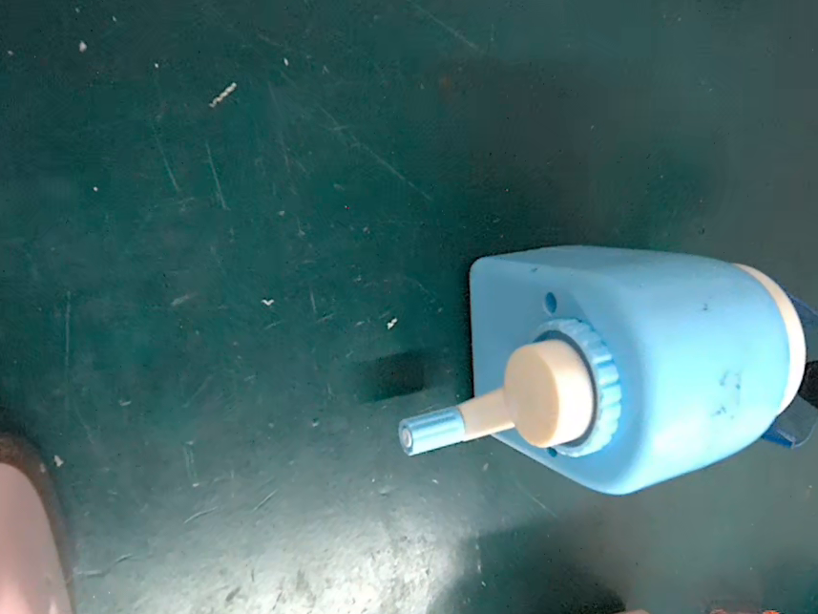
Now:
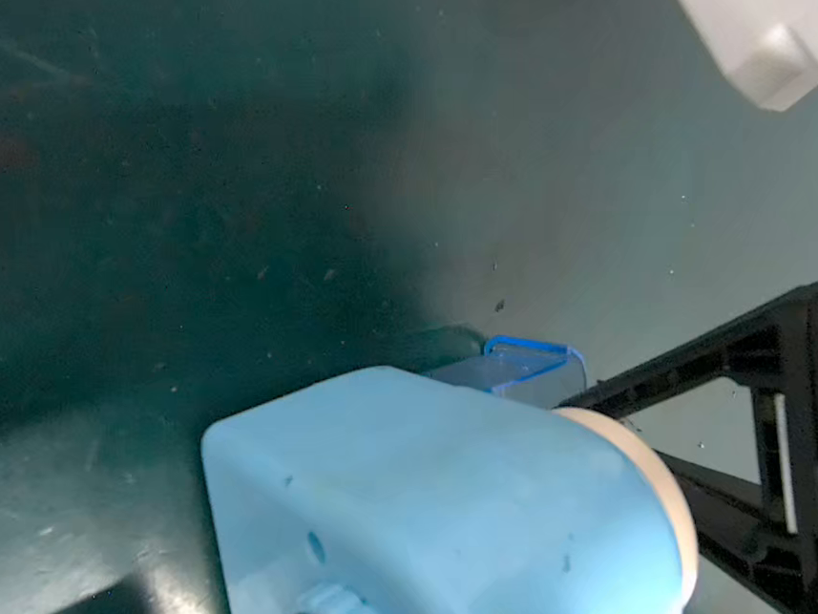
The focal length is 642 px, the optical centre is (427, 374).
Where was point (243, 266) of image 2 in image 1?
[549, 166]
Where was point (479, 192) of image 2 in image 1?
[695, 141]
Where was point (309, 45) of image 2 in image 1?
[599, 36]
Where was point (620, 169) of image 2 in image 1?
[806, 139]
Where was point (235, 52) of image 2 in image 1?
[560, 38]
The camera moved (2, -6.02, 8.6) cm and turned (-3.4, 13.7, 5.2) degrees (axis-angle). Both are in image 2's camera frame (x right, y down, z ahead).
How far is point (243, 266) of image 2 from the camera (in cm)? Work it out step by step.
Same point in image 1: (549, 166)
Lens distortion: small, but non-square pixels can throw off triangulation
Estimated depth ≈ 13.1 cm
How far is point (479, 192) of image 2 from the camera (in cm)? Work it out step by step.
Same point in image 1: (695, 141)
Lens distortion: small, but non-square pixels can throw off triangulation
Estimated depth ≈ 17.3 cm
